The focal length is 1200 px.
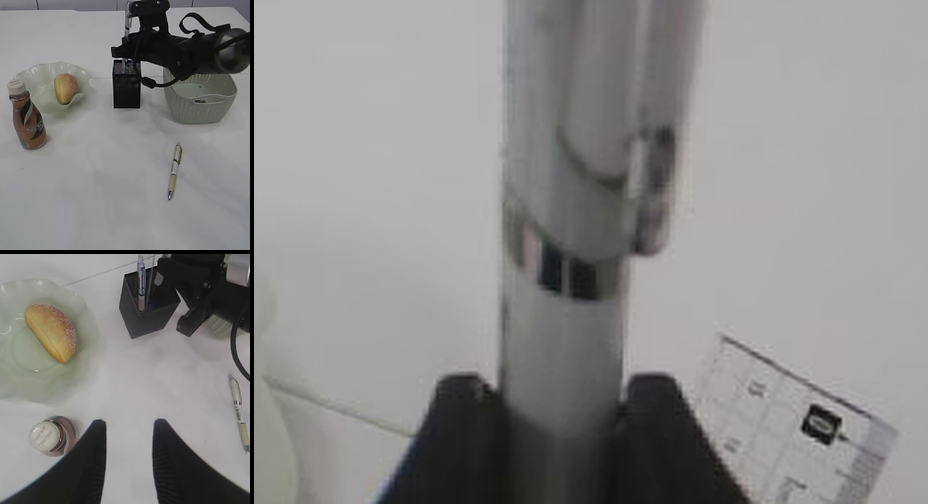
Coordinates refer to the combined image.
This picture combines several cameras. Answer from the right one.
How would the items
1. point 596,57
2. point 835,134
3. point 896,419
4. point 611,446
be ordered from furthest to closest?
point 835,134, point 896,419, point 611,446, point 596,57

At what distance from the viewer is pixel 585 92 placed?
0.264 feet

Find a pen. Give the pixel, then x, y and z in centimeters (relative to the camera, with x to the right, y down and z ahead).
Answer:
(577, 101), at (-0.1, -1.0, 8.1)

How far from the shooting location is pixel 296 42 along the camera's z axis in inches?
20.59

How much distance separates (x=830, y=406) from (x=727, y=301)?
223mm

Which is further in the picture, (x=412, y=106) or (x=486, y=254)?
(x=412, y=106)

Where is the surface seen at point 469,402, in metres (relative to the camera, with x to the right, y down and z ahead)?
(-0.011, 0.013, 0.110)

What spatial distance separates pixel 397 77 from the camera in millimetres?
502

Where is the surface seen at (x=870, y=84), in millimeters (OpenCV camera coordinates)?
(115, -69, 497)

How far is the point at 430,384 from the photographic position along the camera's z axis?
1.225 ft

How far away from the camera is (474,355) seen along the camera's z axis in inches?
15.09

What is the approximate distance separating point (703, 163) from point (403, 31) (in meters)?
0.161

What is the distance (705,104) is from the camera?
48.9 cm

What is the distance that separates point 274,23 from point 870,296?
29.4cm

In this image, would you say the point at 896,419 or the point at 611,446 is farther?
the point at 896,419

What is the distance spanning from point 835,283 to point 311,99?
22.5cm

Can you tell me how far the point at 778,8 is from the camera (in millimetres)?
545

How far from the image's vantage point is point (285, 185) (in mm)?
449
